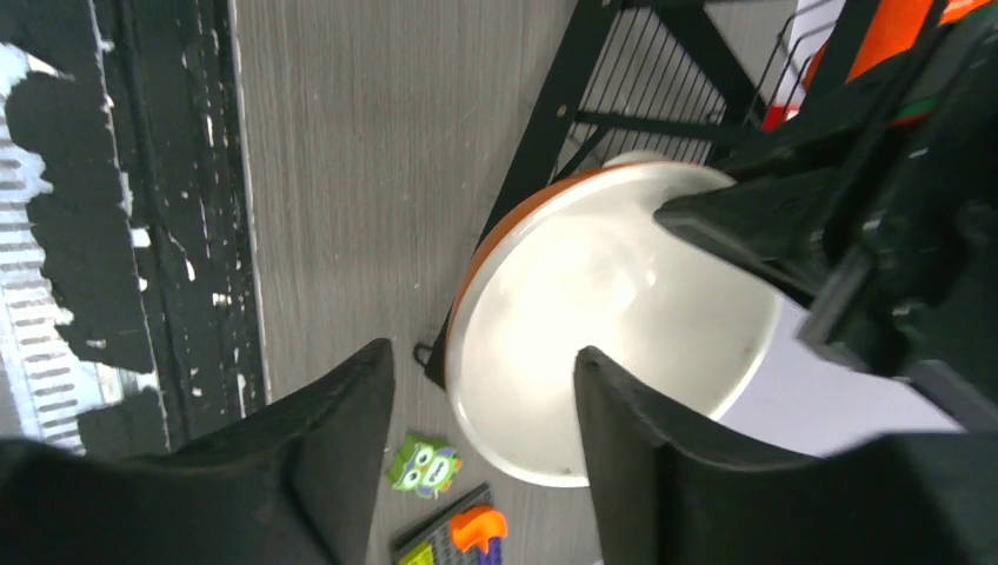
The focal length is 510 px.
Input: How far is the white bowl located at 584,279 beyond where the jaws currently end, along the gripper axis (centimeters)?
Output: 4.7
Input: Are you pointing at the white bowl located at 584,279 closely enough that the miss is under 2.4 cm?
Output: No.
